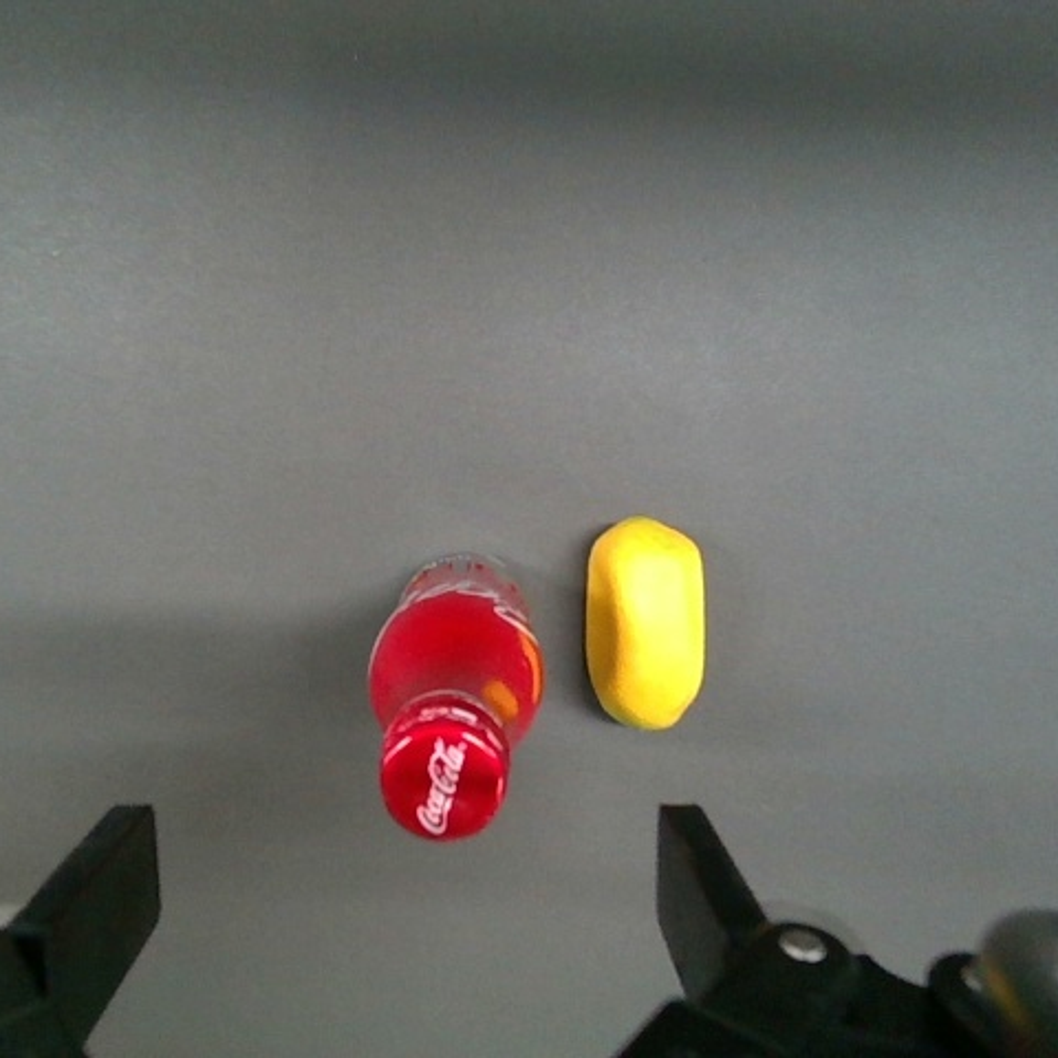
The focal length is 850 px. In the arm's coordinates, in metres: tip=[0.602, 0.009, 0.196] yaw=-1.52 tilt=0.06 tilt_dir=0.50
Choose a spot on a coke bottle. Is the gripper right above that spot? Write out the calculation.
Coke bottle: pixel (455, 704)
Going straight down, the gripper lands at: (408, 776)
Offset right in the picture ~ 0.010 m
Offset up in the picture ~ 0.013 m
Picture right, in the arm's axes = (cos(yaw), sin(yaw)) = (cos(-1.52), sin(-1.52)) = (0.051, -0.999)
Picture up, in the arm's axes = (-sin(yaw), cos(yaw)) = (0.999, 0.051)
Move = offset right * picture right + offset up * picture up = 0.010 * (0.051, -0.999) + 0.013 * (0.999, 0.051) = (0.013, -0.009) m
Target = tip + move = (0.602, 0.009) + (0.013, -0.009) = (0.615, 0.000) m
Distance to move = sqrt(0.013**2 + (-0.009)**2) = 0.016 m
Lined up (within 0.02 m)? 0.016 < 0.02, so yes
